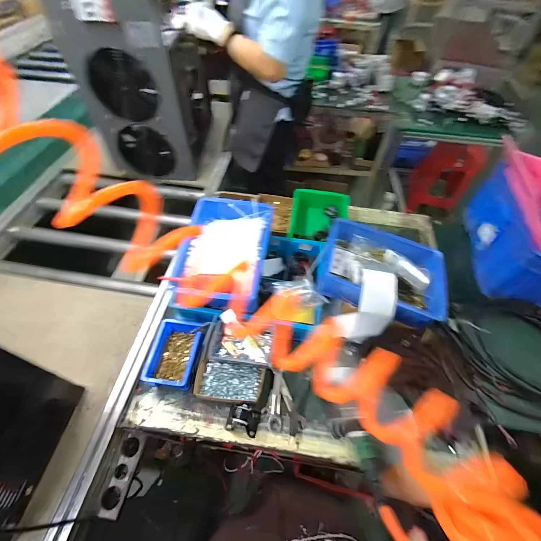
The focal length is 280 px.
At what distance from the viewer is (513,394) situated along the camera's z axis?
0.643 m

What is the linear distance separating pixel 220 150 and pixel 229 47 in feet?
1.199

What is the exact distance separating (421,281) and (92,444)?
2.789ft

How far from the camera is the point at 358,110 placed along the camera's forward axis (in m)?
1.614

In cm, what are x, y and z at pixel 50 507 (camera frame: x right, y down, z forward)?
(-41.7, 45.0, 52.6)

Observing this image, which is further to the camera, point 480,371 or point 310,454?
point 480,371

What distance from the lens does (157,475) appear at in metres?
1.155

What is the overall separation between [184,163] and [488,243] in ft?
3.457

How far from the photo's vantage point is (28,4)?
96.0 cm

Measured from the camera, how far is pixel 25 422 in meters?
0.470

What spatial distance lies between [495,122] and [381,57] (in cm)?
81.6

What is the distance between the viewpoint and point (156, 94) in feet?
2.877

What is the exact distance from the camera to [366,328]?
645 mm

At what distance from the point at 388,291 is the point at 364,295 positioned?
0.053 metres

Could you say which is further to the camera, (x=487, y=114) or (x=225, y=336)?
(x=487, y=114)

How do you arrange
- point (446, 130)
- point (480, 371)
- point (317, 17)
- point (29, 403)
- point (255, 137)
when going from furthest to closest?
1. point (446, 130)
2. point (255, 137)
3. point (317, 17)
4. point (480, 371)
5. point (29, 403)

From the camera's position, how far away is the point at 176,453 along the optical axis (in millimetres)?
908

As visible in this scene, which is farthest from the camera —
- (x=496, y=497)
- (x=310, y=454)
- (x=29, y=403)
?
(x=310, y=454)

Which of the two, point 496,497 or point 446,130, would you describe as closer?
point 496,497

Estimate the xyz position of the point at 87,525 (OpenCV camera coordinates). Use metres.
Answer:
(-0.374, 0.522, 0.569)

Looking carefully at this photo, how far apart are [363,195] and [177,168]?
4.375 feet

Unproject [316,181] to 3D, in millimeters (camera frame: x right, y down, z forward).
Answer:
(330, -646, 2008)

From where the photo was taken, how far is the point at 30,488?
1.704 feet
